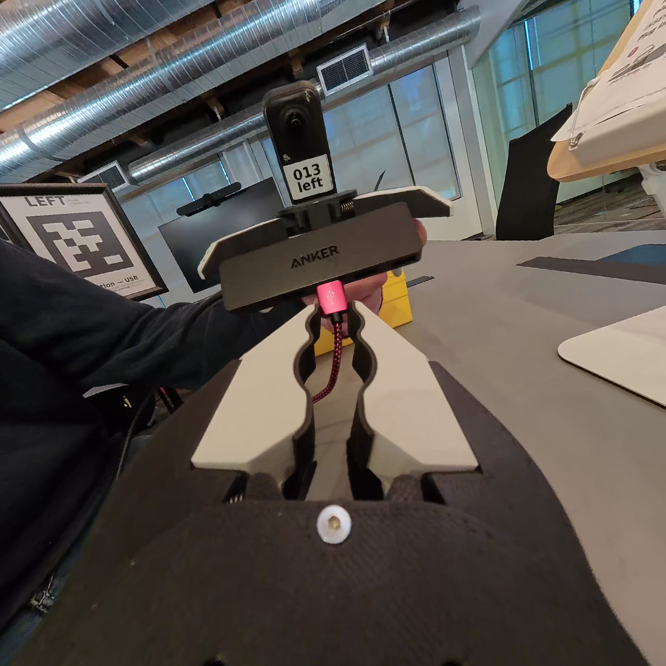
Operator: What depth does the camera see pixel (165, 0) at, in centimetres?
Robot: 202.6 cm
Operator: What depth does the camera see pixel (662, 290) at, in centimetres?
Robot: 30.8 cm
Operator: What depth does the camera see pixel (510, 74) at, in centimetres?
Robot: 434.8 cm
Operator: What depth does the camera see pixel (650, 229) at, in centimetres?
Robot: 236.4 cm
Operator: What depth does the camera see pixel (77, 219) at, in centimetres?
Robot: 68.6 cm
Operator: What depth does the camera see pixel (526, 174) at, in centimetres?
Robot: 113.1 cm
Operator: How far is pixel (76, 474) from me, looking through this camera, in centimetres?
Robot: 33.9 cm
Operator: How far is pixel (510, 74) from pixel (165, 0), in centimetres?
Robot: 487.7 cm
